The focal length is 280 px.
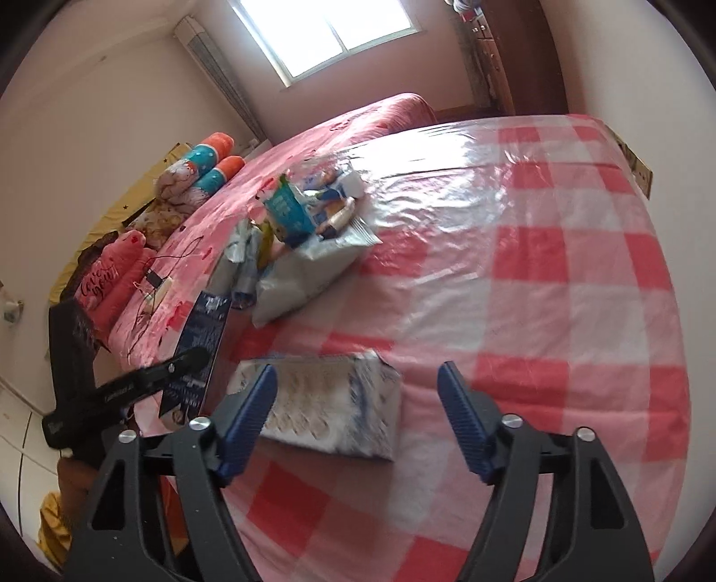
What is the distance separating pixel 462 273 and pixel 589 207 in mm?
136

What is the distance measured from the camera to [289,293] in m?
0.24

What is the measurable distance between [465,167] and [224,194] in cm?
155.3

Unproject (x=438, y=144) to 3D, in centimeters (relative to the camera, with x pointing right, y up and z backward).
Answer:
(10.8, 21.0, -33.1)

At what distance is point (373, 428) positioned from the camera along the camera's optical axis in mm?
134

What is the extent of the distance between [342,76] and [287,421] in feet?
9.07

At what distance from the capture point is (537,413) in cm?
11.2

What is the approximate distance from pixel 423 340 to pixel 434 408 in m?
0.05

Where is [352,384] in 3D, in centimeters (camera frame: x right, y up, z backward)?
(-0.4, -4.8, -14.6)

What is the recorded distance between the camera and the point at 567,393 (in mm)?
109

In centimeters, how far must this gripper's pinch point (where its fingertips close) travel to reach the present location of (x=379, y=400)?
2.6

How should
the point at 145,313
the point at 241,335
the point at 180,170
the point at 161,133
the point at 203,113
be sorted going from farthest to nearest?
the point at 203,113
the point at 161,133
the point at 180,170
the point at 145,313
the point at 241,335

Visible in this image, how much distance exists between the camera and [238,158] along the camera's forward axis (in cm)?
192.2

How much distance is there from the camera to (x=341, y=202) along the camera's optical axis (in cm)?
30.6

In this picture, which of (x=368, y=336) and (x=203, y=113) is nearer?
(x=368, y=336)

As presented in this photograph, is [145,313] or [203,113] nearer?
[145,313]

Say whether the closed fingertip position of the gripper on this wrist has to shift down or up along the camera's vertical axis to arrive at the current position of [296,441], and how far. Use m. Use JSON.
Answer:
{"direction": "down", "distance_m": 0.048}

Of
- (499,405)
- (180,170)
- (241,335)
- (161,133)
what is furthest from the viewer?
(161,133)

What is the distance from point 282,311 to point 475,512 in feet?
0.72

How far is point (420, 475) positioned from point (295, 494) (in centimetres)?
8.3

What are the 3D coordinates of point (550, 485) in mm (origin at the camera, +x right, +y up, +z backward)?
(95, -94, -88)

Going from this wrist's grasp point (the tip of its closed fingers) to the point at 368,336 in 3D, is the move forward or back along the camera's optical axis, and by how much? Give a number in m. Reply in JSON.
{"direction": "forward", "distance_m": 0.065}

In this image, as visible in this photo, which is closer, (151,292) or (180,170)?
(151,292)

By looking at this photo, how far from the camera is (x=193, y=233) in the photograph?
3.961ft

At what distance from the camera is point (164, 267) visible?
3.747 feet

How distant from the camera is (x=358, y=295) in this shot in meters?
0.22

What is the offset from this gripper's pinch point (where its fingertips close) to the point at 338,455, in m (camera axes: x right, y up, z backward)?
(-0.014, -0.061, -0.019)
